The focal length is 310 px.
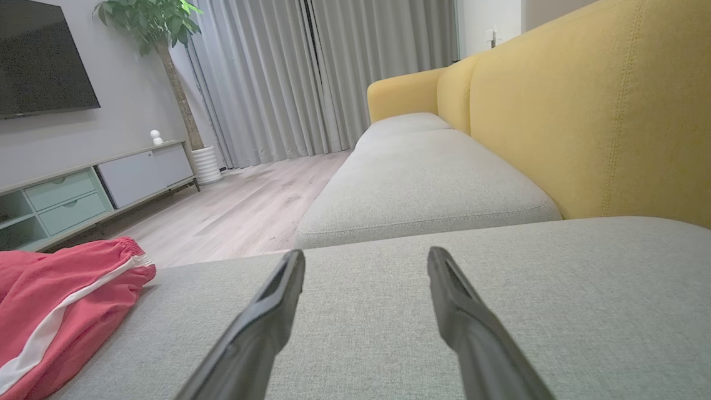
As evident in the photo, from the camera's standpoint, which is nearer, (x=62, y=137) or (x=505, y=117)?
(x=505, y=117)

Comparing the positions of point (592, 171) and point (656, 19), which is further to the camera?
point (592, 171)

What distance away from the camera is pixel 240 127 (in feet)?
12.757

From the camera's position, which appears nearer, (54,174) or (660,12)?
(660,12)

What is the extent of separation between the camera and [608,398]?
6.76 inches

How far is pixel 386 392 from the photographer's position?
0.662ft

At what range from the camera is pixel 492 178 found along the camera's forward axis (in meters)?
0.691

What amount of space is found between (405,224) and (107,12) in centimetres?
335.8

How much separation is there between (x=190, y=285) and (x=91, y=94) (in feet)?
9.160

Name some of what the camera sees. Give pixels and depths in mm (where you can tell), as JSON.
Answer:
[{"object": "leafy green plant", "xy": [150, 9], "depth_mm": 2779}, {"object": "dark wall-mounted screen", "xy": [19, 53]}, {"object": "pale wood-look floor", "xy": [243, 209], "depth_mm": 2131}, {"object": "yellow sofa backrest", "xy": [618, 109], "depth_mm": 478}, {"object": "white ribbed pot", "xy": [207, 165], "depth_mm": 3247}]

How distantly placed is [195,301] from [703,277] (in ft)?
1.758

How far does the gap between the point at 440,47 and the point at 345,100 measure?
1.127 m

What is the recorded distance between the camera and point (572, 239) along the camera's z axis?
1.211 feet

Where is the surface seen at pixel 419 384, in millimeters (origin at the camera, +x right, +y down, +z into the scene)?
(45, 130, 203)

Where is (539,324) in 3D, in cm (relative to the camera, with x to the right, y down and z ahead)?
(15.1, 10.1, 23.9)

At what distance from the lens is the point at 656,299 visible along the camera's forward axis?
0.243 meters

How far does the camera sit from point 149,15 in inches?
110.03

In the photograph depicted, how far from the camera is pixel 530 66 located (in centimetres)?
76.7
